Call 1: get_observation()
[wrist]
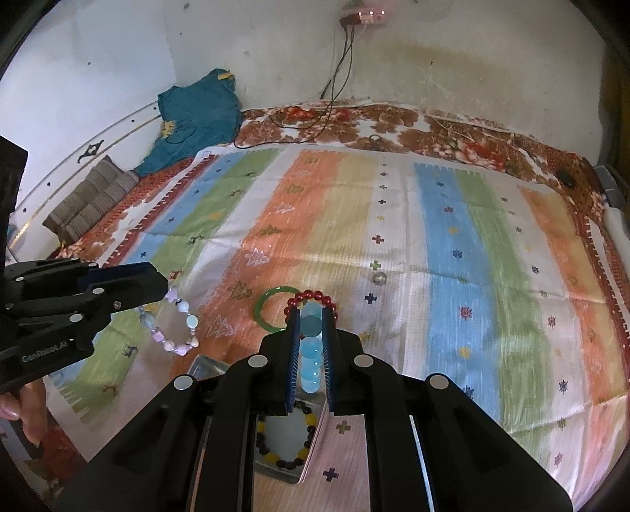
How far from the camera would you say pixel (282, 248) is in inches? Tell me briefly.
Around 15.9 inches.
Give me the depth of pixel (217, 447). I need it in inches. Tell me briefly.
The camera is 1.7 inches from pixel (217, 447).
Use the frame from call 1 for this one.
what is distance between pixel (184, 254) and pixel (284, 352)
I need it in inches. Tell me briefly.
The distance is about 16.1 inches.
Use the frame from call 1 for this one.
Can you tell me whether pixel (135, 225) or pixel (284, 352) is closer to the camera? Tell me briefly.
Pixel (284, 352) is nearer the lens.
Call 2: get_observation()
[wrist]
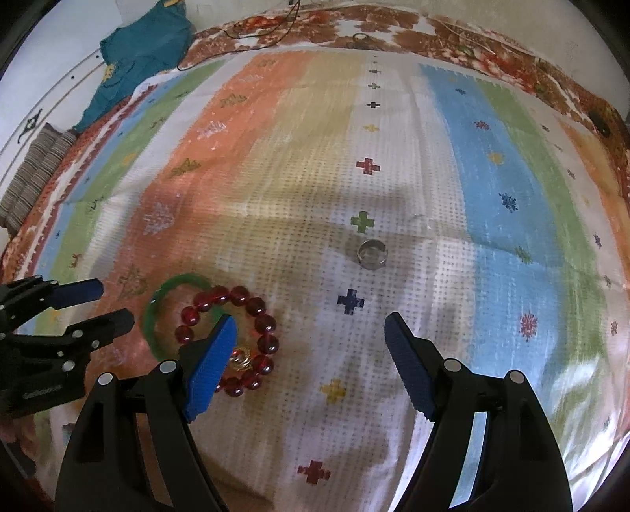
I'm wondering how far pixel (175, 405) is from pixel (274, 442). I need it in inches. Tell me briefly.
Roughly 3.7 inches.
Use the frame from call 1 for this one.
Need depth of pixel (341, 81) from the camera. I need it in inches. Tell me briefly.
Somewhere near 30.2 inches.
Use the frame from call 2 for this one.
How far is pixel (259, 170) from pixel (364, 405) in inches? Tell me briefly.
Around 7.9 inches.
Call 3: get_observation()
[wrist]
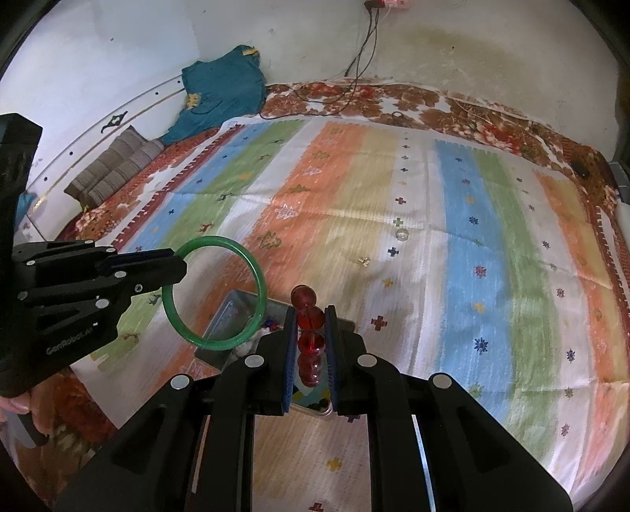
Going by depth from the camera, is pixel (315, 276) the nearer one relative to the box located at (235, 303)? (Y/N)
N
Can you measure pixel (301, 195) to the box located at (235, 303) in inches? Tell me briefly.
Close to 10.1 inches.
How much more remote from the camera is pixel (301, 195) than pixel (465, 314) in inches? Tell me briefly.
Around 7.0 inches, I think.
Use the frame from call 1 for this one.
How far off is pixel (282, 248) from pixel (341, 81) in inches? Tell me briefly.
Just about 31.0 inches.
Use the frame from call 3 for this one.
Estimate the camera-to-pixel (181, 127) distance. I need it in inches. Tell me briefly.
It's 29.6 inches away.
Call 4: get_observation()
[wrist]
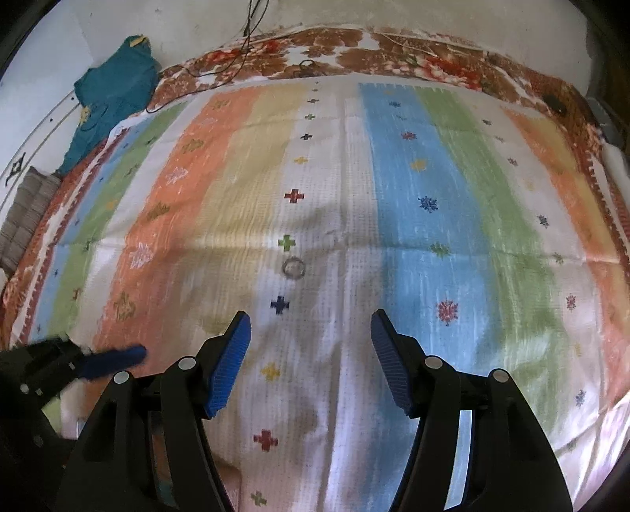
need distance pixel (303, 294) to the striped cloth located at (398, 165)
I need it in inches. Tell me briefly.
I'd say 7.4 inches.
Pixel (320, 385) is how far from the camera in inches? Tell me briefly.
Depth: 6.4 inches.
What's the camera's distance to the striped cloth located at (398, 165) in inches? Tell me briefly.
Depth: 10.3 inches.
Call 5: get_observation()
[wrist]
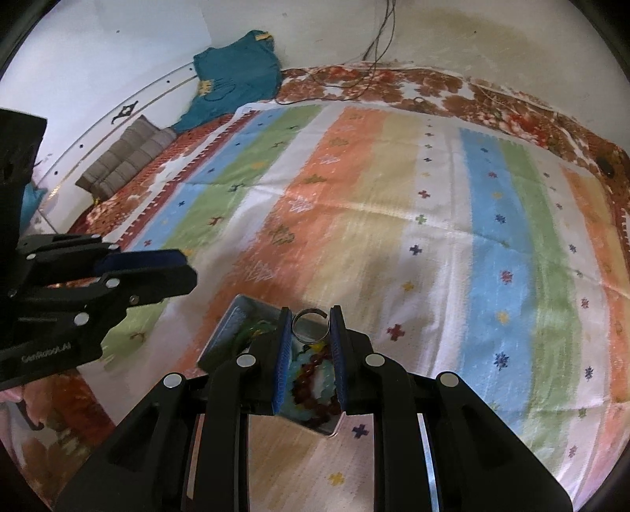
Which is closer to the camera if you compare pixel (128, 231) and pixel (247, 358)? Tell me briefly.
Looks like pixel (247, 358).
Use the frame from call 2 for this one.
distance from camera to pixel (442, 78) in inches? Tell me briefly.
Looks like 11.0 inches.
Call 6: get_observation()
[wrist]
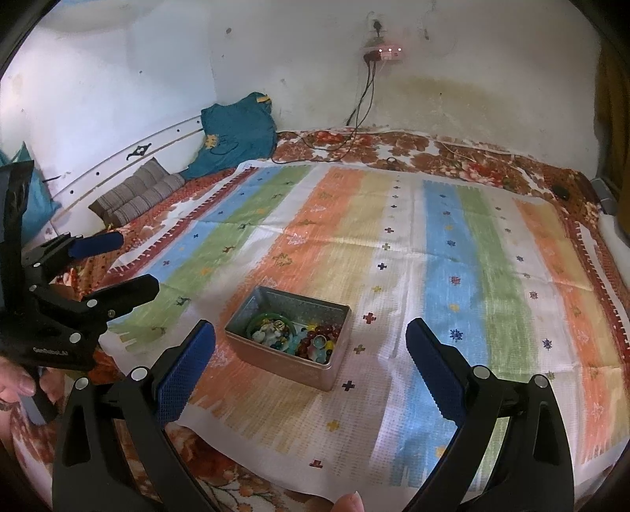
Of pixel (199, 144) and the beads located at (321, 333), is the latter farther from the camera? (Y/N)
N
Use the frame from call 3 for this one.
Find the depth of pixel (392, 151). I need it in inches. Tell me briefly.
The camera is 20.5 inches from pixel (392, 151).
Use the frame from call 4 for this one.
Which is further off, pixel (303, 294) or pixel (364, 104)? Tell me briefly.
Pixel (364, 104) is farther.
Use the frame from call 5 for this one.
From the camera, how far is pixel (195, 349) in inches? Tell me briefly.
Roughly 10.4 inches.
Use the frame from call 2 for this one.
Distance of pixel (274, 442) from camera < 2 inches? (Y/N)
N
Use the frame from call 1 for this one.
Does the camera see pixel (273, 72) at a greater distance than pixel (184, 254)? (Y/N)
Y
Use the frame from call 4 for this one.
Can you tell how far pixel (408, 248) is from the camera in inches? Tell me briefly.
Around 8.2 inches.
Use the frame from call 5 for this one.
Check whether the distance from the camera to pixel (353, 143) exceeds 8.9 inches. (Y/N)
Y
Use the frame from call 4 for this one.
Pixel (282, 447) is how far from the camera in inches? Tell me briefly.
It's roughly 5.5 inches from the lens.
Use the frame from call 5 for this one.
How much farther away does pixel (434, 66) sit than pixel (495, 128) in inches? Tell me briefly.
4.9 inches.
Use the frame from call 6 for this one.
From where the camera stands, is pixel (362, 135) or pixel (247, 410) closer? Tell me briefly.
That's pixel (247, 410).
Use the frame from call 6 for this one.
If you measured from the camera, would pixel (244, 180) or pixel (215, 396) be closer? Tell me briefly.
It looks like pixel (215, 396) is nearer.
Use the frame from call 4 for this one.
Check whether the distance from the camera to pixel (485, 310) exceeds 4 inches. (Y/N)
Y
